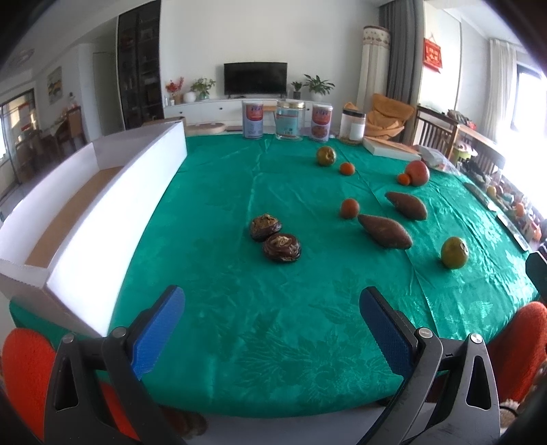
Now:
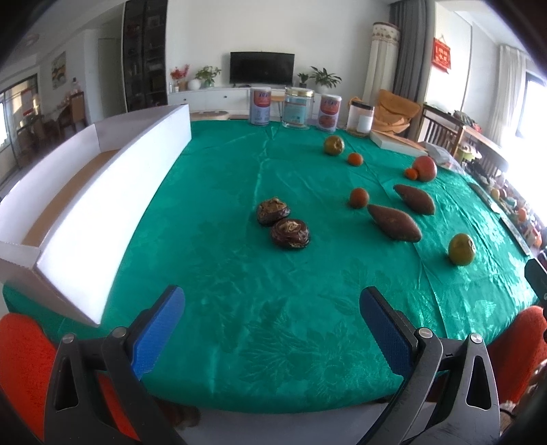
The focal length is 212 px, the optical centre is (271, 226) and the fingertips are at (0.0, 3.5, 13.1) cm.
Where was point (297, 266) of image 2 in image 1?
[289, 278]
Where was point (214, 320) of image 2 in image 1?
[210, 331]
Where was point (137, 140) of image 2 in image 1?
[134, 162]
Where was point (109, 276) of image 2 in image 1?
[114, 293]
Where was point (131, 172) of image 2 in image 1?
[130, 194]
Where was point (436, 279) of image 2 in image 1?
[428, 284]
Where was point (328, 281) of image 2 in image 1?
[319, 291]
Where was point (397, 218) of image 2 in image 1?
[387, 226]
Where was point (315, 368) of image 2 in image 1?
[306, 374]
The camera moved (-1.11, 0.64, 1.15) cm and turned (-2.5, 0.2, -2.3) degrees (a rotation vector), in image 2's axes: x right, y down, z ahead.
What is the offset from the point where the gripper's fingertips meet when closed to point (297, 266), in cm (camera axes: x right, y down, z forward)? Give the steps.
Same point in image 1: (289, 278)
Lens distortion: small
Without the rotation = (289, 278) rotated by (2.5, -0.2, 2.3) degrees = (286, 269)
Shift in x = 286 - 297 = -11 px
Pixels from centre = 286 - 271 = 15 px
Depth = (focal length * move right - pixels from centre * move ahead) / shift = (212 * (-1.11) - 15 * 1.15) / (-11) = (-235.32 - 17.25) / (-11) = -252.57 / (-11) = 23.0 cm
Right of the camera = (x - centre x) * depth / focal length = (297 - 271) * 23.0 / 212 = 2.8 cm
Down from the camera = (y - centre y) * depth / focal length = (266 - 226) * 23.0 / 212 = 4.3 cm
Offset = (right, down, depth) - fingertips = (2.8, 4.3, 23.0) - (0.0, 3.5, 13.1) = (2.8, 0.8, 9.9) cm
Between the fingers? no
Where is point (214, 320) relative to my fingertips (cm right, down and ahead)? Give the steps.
Same point in image 1: (210, 331)
Lens distortion: too large to triangulate
Estimated depth ~ 17.0 cm
Right of the camera ~ -5.0 cm
Down from the camera ~ 8.3 cm
Offset = (right, down, depth) - fingertips = (-5.0, 8.3, 17.0) - (0.0, 3.5, 13.1) = (-5.0, 4.8, 3.9) cm
Between the fingers? no
